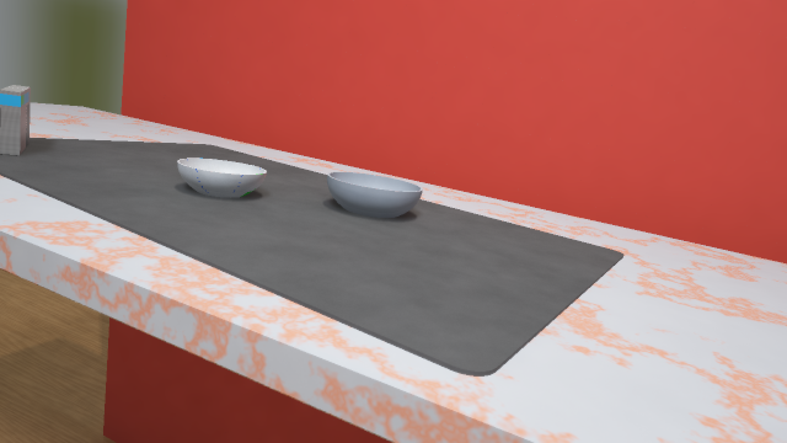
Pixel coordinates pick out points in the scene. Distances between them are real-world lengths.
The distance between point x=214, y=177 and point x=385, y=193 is 153 mm.
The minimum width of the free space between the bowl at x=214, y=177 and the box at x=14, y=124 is 165 mm.
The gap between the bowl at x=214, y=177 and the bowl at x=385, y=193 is 59 mm.
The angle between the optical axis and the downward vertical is 78°.
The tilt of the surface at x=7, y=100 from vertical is 0°.
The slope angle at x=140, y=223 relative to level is 0°.
